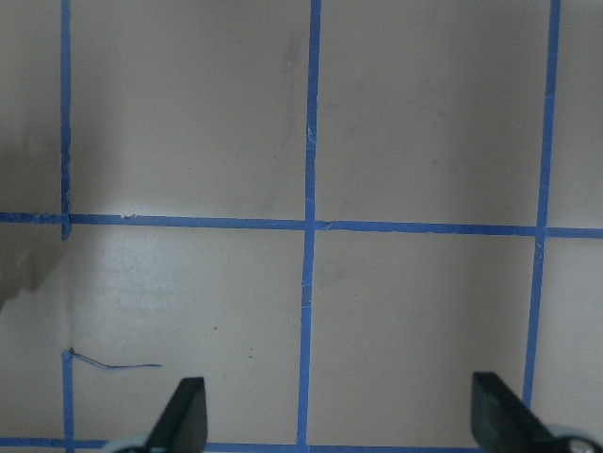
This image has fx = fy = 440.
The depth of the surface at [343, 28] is 42.9 centimetres.
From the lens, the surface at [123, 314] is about 45.1 centimetres away.
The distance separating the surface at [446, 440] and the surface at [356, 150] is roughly 32.3 centimetres.
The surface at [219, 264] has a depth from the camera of 44.8 centimetres.
